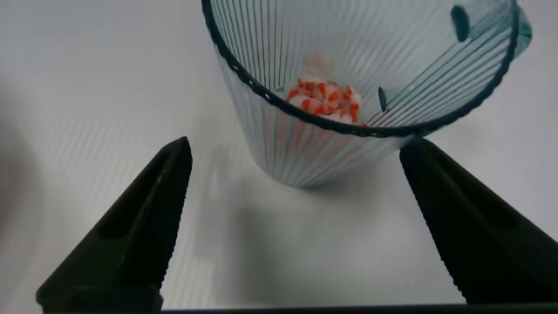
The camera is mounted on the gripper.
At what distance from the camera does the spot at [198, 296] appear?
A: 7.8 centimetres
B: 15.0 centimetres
B
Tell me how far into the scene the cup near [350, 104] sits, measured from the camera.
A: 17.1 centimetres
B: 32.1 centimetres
A
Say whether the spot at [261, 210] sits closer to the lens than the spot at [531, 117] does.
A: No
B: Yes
B
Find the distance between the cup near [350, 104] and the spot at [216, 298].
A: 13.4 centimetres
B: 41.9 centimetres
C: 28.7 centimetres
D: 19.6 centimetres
A
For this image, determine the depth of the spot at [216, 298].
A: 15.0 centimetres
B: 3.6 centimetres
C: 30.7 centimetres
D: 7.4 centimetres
A
